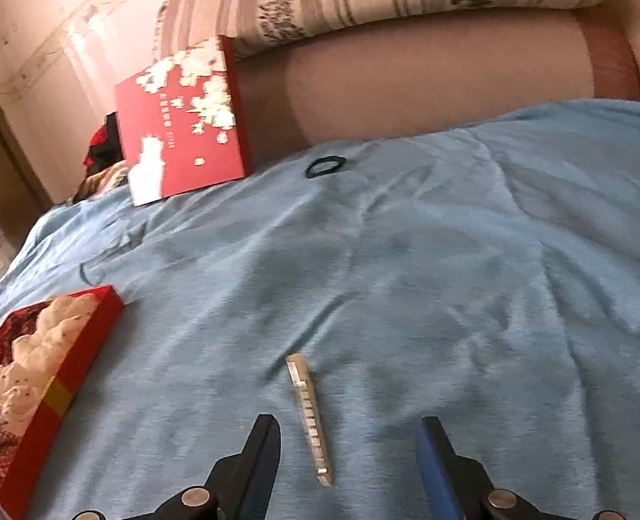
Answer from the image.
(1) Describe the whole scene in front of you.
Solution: A wrinkled blue cloth covers a soft surface, with a slim shiny clip lying on it ahead of your gripper and a black ring-shaped band farther back. An open red box with pale and dark contents sits at the left, and a red panel with gold flowers stands near the back. Behind them are a brown padded surface, a striped cushion and a pale wall.
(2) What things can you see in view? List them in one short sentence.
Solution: I see a blue cloth, a slim shiny hair clip, a black ring-shaped band, an open red box with pale and dark contents, a red panel with gold flowers, a striped cushion and my two gripper fingers.
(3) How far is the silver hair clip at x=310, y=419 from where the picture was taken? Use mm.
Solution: around 199 mm
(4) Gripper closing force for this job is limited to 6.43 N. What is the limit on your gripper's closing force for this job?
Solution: 6.43 N
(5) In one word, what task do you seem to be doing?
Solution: Grasping
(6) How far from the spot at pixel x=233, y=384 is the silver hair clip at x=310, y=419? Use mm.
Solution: around 67 mm
